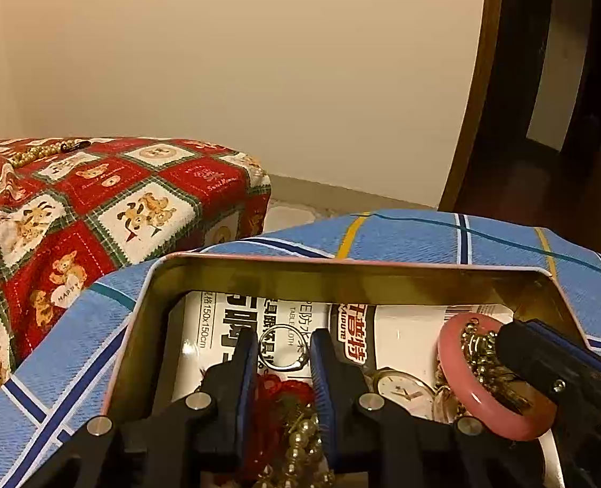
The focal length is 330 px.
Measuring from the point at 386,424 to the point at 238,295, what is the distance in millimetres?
99

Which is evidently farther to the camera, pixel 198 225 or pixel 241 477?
pixel 198 225

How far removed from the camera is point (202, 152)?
40.7 cm

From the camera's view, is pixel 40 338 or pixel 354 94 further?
pixel 354 94

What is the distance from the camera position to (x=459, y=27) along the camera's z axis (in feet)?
2.62

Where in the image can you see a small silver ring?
(282, 355)

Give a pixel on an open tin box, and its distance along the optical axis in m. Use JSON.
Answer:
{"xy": [331, 269], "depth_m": 0.137}

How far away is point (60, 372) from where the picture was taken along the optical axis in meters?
0.12

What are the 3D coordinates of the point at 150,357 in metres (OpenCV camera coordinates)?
(-0.061, 0.046, 0.119)

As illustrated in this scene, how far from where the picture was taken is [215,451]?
64 mm

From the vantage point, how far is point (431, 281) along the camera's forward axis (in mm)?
145

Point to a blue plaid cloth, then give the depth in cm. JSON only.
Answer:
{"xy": [411, 234], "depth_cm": 22.0}

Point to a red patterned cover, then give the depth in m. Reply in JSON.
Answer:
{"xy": [12, 234], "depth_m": 0.198}

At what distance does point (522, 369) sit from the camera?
0.313 ft

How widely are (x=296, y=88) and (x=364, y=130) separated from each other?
0.937ft

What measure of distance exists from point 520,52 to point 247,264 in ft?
9.52

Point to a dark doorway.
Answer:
(560, 74)

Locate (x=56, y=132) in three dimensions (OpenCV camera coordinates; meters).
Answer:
(-1.372, -0.654, 1.400)

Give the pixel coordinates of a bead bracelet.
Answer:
(49,151)

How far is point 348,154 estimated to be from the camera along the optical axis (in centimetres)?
119.7

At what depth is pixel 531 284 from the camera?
0.479 feet

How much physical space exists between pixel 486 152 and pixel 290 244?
261.5 cm

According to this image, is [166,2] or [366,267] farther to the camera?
[166,2]
